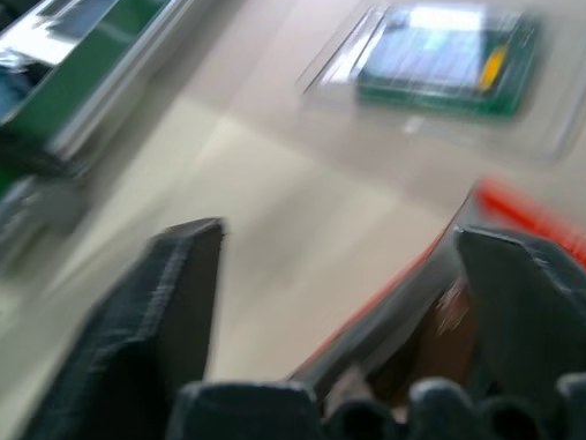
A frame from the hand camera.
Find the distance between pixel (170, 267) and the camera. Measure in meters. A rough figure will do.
0.07 meters.
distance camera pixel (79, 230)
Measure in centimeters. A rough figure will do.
46 centimeters.
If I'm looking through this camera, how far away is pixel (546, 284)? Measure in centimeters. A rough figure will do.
7 centimeters.
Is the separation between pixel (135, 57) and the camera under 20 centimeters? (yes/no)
No.
